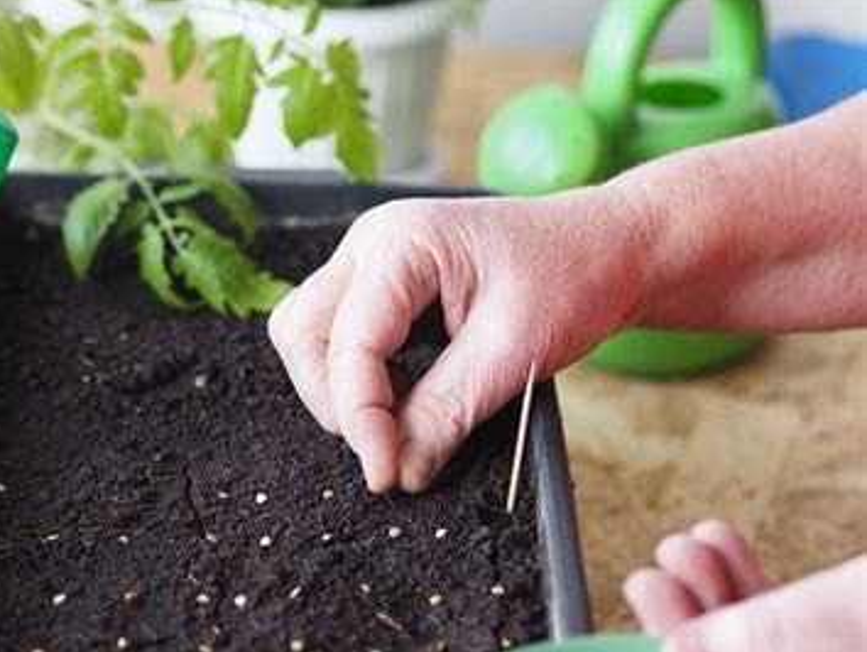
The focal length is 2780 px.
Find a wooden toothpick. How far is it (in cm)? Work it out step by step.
Position in the image: (520, 439)
Edge pixels: (510, 513), (532, 361)
Size in pixels = √((532 - 510)² + (513 - 361)²) = 154 px
Real size ≈ 5.0 cm
Depth = focal length × real size / size in pixels = 2780 × 5.0 / 154 = 90.3 cm
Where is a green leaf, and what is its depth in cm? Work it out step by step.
Position in the image: (233, 82)
Edge pixels: (231, 35), (236, 136)
Size in pixels = √((236 - 231)² + (136 - 35)²) = 101 px
Real size ≈ 3.7 cm
Depth = focal length × real size / size in pixels = 2780 × 3.7 / 101 = 101.8 cm
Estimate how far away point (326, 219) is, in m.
1.088
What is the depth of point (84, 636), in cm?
85.9
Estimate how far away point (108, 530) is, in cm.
91.1
